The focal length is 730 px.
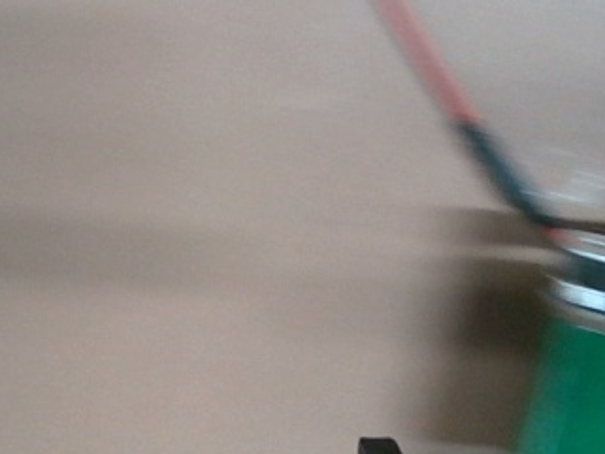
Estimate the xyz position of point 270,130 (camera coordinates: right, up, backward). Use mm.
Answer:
(-14, 40, -300)

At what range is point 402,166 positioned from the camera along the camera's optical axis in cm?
31.4

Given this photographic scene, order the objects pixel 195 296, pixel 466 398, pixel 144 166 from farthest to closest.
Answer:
1. pixel 466 398
2. pixel 195 296
3. pixel 144 166

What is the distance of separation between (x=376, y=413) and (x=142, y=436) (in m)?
0.110

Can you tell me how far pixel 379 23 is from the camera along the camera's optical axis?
0.291m

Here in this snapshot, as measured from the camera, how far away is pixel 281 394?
13.58 inches

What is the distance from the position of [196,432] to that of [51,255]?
0.360 ft

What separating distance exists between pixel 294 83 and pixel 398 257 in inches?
3.52

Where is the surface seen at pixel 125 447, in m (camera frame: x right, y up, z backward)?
(-0.084, -0.105, -0.344)

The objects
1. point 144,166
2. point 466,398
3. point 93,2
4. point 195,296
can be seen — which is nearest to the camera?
point 93,2

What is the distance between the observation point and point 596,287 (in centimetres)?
27.0

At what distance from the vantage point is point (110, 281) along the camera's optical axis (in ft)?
1.030

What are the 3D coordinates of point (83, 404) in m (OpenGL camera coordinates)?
(-0.101, -0.082, -0.333)

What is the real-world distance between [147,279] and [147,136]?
64 mm

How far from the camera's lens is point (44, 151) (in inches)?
11.40

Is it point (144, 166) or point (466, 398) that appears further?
point (466, 398)

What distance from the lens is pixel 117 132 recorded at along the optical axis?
0.291 metres

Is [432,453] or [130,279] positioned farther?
[432,453]

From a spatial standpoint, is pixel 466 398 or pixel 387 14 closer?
pixel 387 14

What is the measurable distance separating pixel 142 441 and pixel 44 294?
0.286ft

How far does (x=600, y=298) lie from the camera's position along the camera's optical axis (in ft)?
0.892

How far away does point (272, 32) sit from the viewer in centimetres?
28.6
